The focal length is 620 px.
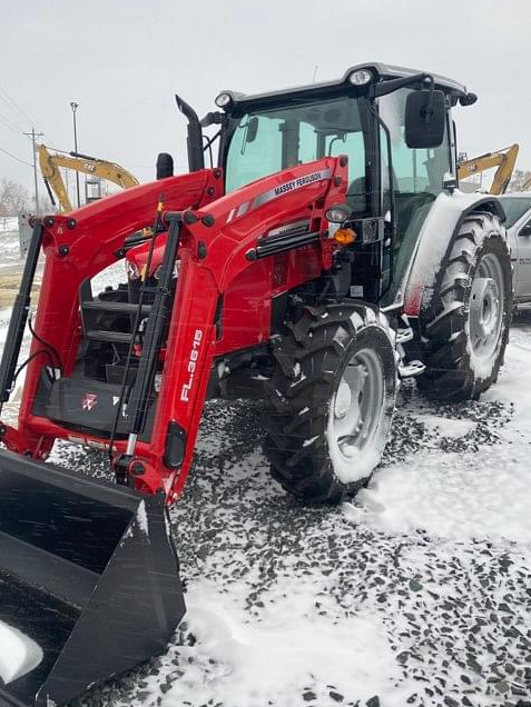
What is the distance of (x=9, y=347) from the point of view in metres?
3.09

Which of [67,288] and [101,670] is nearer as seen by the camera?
[101,670]

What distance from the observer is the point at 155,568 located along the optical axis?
2.25m

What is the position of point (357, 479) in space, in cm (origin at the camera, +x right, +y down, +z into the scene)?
(53, 72, 352)

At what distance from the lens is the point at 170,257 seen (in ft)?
8.86

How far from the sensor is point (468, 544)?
10.0 ft

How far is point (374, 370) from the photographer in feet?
12.6

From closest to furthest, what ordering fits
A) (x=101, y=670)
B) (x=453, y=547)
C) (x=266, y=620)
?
(x=101, y=670) < (x=266, y=620) < (x=453, y=547)

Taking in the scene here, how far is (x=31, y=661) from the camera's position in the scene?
2.10 m

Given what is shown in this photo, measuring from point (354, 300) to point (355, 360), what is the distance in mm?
362

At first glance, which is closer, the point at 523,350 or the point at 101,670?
the point at 101,670

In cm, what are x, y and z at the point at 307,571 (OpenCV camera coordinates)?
(20, 101, 287)

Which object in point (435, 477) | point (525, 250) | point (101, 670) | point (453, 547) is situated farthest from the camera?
point (525, 250)

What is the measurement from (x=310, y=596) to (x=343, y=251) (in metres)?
2.08

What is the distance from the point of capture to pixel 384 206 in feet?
13.3

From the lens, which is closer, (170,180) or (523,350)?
(170,180)

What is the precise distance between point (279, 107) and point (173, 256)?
198 centimetres

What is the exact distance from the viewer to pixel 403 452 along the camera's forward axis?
4163 millimetres

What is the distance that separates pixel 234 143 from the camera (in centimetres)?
439

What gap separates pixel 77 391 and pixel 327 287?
167 cm

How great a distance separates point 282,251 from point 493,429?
2224mm

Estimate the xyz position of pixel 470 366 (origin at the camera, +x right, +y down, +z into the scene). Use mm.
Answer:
(1584, 98, 4780)

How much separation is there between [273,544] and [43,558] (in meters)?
1.09
